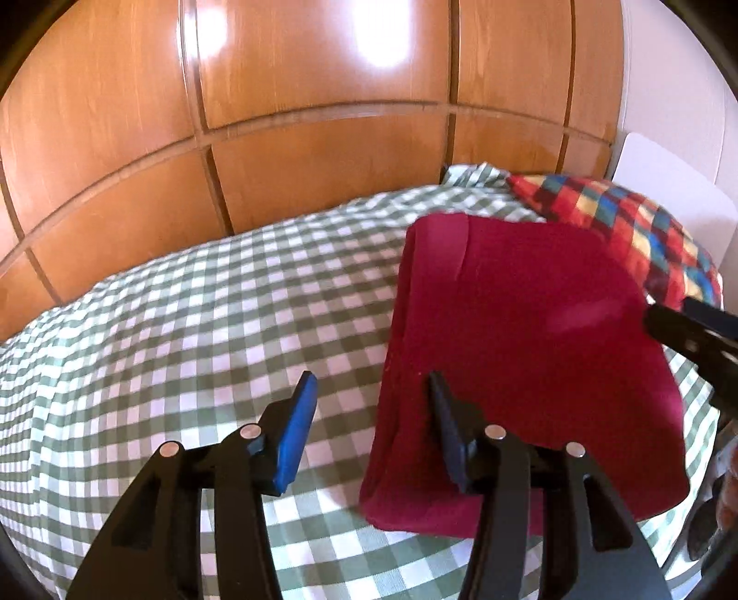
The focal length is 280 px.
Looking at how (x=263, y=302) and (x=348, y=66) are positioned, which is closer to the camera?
(x=263, y=302)

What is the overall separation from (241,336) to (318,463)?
124mm

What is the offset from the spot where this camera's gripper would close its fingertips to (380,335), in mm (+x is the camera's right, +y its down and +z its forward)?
(10, -15, 84)

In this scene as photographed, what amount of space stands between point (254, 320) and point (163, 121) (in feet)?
1.023

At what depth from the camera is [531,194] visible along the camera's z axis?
14.34 inches

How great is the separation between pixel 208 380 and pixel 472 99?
0.557m

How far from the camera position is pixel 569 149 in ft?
1.707

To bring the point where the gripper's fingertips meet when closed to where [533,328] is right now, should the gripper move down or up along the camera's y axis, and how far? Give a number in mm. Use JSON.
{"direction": "up", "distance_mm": 23}

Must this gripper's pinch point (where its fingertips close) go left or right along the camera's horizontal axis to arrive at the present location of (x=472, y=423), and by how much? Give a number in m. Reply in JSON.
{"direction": "right", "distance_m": 0.034}

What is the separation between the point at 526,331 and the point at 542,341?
0.012 m

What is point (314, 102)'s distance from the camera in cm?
31.2

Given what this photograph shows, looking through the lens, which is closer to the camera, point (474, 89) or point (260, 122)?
point (260, 122)

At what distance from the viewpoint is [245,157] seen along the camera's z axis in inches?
12.95

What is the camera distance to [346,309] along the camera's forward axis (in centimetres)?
23.6

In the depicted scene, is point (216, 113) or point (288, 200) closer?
point (216, 113)

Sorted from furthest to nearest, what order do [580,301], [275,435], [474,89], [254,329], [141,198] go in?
[474,89] > [141,198] > [254,329] > [580,301] > [275,435]

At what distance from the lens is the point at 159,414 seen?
160 mm

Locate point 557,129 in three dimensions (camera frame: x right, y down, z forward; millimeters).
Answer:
(463, -435, 469)

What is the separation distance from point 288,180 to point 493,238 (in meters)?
0.310

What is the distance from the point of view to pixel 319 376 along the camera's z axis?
0.627 feet

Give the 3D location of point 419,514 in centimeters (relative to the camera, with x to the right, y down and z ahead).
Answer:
(1.9, 7.6, 8.3)

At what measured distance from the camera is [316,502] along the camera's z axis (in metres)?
0.132

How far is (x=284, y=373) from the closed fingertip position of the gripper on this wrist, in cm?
8.7

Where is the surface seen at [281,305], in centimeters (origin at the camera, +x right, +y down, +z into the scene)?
(-7.6, -0.3, 24.2)

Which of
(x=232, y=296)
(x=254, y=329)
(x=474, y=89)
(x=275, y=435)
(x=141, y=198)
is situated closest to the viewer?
(x=275, y=435)

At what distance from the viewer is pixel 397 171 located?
17.14 inches

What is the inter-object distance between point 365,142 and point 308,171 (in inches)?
3.81
